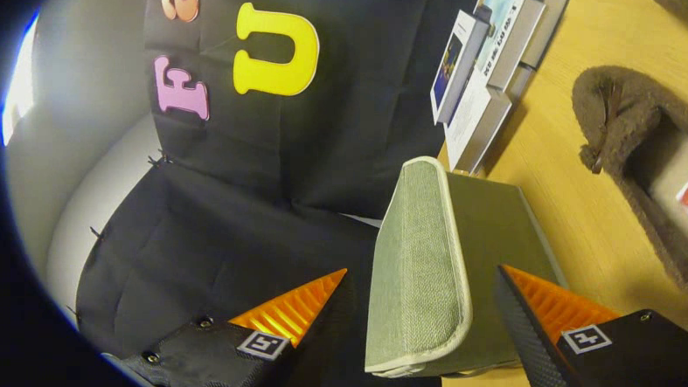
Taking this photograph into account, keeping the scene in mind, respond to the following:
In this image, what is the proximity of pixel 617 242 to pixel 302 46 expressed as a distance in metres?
0.90

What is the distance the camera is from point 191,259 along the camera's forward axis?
92.0cm

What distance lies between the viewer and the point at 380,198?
45.55 inches

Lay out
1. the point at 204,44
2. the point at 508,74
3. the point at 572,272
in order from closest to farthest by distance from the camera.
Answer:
the point at 572,272 < the point at 508,74 < the point at 204,44

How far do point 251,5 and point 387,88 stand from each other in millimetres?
551

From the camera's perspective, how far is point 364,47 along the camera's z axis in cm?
72.0

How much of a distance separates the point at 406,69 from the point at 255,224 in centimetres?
83.7

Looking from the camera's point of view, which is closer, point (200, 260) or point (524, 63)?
point (524, 63)

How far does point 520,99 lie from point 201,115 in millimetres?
1131

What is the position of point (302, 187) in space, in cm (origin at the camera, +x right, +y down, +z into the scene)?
(-17.9, -2.6, 120.9)

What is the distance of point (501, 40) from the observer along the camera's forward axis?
0.997 feet

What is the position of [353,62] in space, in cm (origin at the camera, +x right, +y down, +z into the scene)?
(0.9, -43.4, 76.2)

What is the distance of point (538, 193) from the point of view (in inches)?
12.07

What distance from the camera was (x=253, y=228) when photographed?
3.537 feet

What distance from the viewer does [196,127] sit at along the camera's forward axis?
1099 millimetres

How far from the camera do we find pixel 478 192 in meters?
0.32

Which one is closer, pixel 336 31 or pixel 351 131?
pixel 336 31

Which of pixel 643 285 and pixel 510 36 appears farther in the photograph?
pixel 510 36

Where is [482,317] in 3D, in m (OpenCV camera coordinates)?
(0.102, 0.120, 0.193)

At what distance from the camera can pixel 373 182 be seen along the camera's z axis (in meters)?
1.10

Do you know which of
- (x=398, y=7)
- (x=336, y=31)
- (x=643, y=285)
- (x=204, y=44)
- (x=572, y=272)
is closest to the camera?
(x=643, y=285)

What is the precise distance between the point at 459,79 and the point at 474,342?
47.1 centimetres

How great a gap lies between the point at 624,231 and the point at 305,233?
40.71 inches
